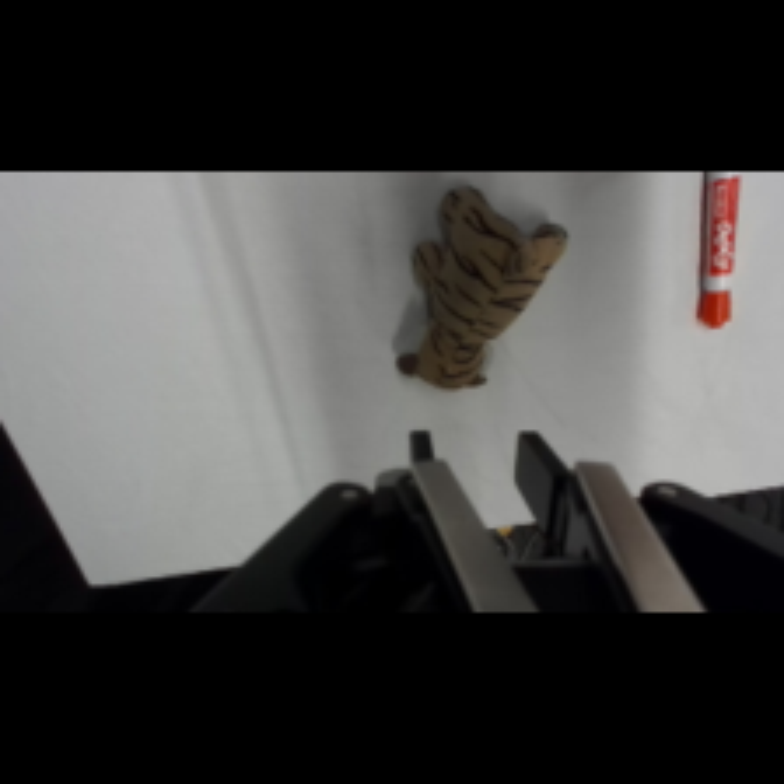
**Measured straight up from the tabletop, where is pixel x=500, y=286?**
0.030 meters

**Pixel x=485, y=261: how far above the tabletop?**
0.028 meters

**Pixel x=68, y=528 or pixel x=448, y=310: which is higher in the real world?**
pixel x=448, y=310

